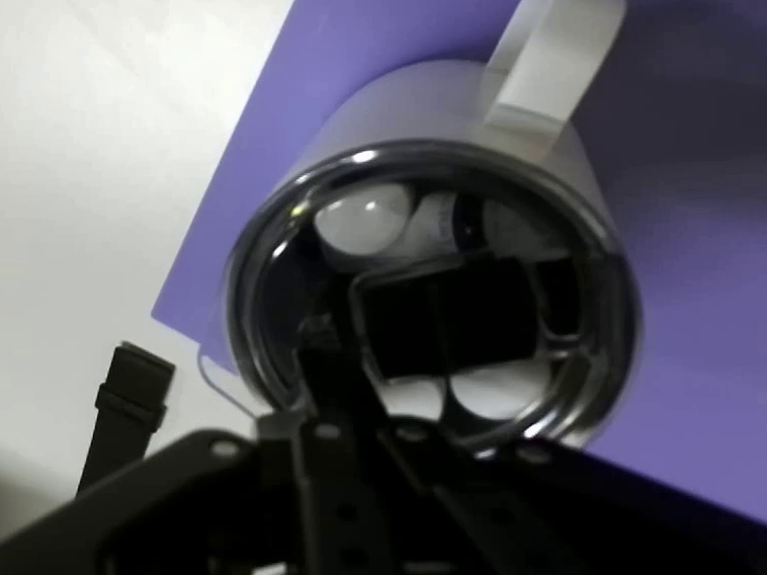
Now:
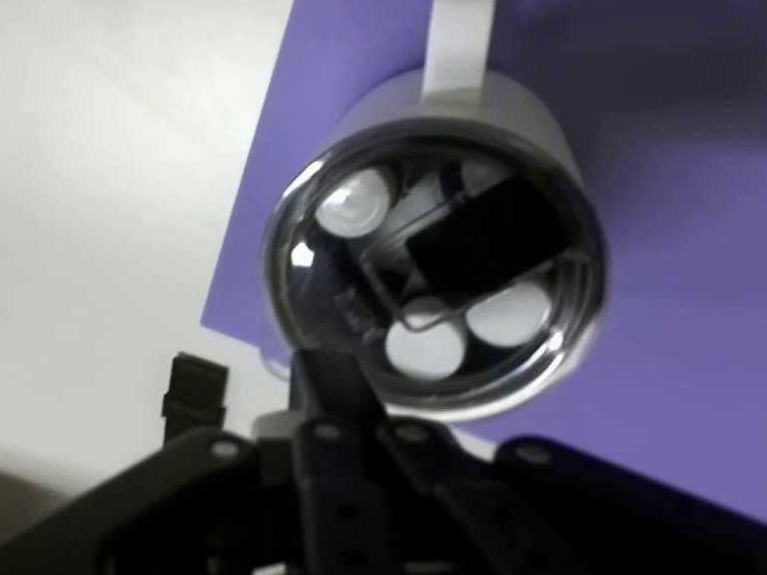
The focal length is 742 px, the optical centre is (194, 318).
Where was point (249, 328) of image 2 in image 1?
[199, 328]
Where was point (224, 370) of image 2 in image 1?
[169, 367]
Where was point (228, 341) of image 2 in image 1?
[177, 338]
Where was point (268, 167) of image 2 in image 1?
[251, 157]
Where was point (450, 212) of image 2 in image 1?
[464, 264]
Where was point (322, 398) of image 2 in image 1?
on the gripper
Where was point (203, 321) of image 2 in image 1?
[154, 313]
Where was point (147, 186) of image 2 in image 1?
[111, 154]
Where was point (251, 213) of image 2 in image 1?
[225, 202]
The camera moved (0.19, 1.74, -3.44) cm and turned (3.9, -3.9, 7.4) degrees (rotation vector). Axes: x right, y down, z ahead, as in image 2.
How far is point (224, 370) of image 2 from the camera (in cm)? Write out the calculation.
In image 1: (169, 367)
Lens distortion: small
Without the rotation = (169, 367) rotated by (-3.9, 3.9, -7.4) degrees = (229, 418)
Parallax in y = 418 − 370 = 48 px
Pixels from centre = 418 − 318 = 100 px
Depth = (focal length × move down − pixels from centre × move ahead) / parallax = (742 × 1.74 − 100 × (-3.44)) / 48 = (1291.08 − (-344)) / 48 = 1635.08 / 48 = 34.1 cm
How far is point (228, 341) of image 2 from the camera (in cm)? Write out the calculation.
In image 1: (177, 338)
Lens distortion: small
Without the rotation = (177, 338) rotated by (-3.9, 3.9, -7.4) degrees = (233, 387)
Parallax in y = 387 − 341 = 46 px
Pixels from centre = 387 − 318 = 69 px
Depth = (focal length × move down − pixels from centre × move ahead) / parallax = (742 × 1.74 − 69 × (-3.44)) / 46 = (1291.08 − (-237.36)) / 46 = 1528.44 / 46 = 33.2 cm
